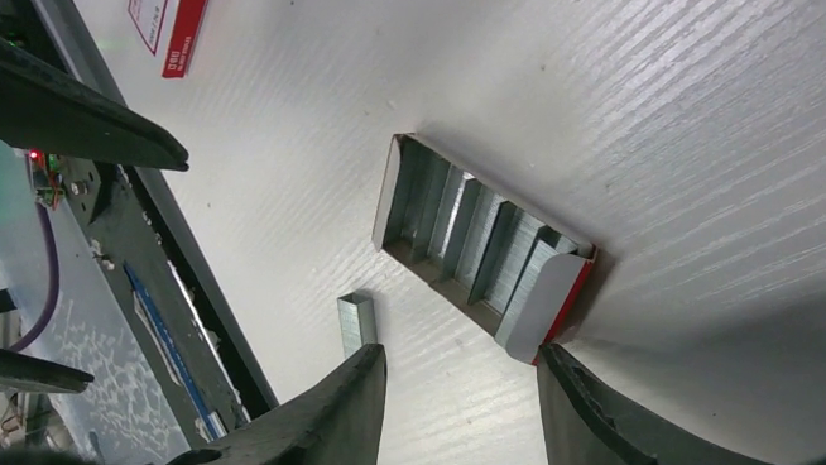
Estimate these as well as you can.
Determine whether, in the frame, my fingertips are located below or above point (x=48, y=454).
above
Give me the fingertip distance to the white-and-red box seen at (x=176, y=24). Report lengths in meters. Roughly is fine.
0.19 meters
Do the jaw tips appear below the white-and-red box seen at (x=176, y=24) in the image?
yes
